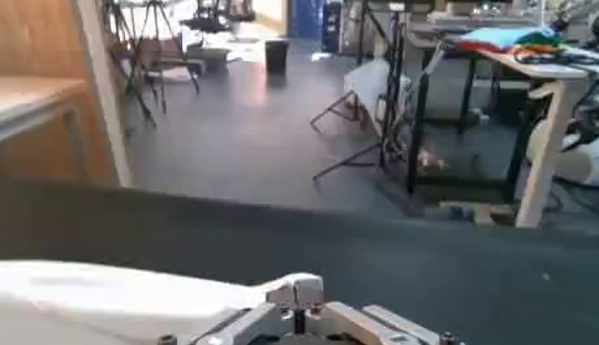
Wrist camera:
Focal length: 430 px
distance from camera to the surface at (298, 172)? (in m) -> 2.713 metres
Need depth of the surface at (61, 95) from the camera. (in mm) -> 1078 millimetres
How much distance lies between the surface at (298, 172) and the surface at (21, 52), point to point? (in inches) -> 66.2 inches
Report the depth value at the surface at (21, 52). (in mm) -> 1355 millimetres
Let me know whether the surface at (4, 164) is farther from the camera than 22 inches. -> Yes
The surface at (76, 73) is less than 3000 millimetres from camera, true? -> Yes
